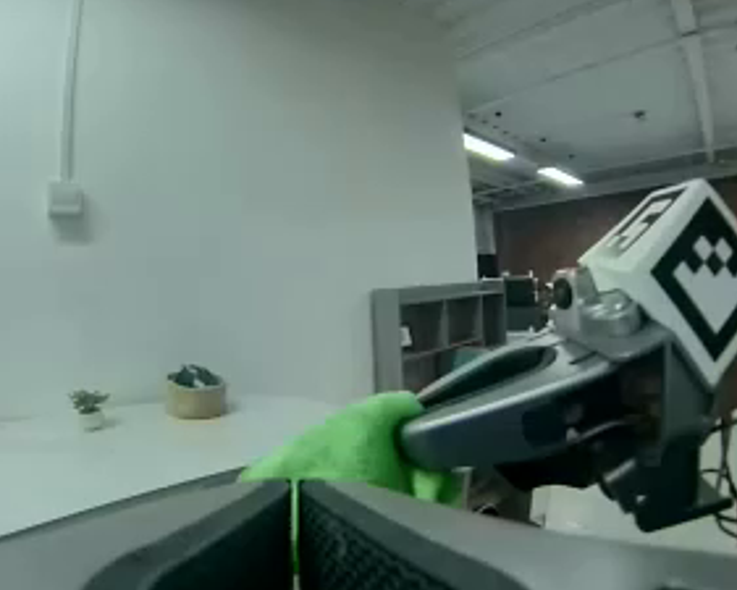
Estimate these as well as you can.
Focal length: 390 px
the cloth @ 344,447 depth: 0.18m
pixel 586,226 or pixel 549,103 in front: Pixel 549,103
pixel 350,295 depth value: 1.56m
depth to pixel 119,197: 0.95m
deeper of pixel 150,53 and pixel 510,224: Pixel 510,224
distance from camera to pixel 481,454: 0.19m
